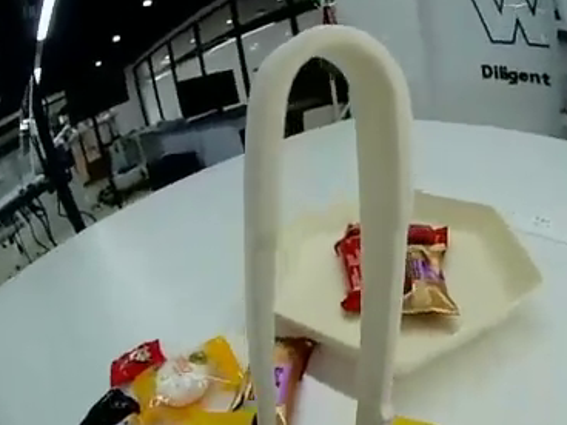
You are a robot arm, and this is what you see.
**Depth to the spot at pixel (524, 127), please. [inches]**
72.5 in.

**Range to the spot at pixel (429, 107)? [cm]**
215.8 cm.

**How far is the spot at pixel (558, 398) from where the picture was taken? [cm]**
10.5 cm.

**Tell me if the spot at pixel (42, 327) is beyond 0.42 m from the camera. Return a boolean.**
False

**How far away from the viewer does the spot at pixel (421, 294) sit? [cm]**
18.3 cm.

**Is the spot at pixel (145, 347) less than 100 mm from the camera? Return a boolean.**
False

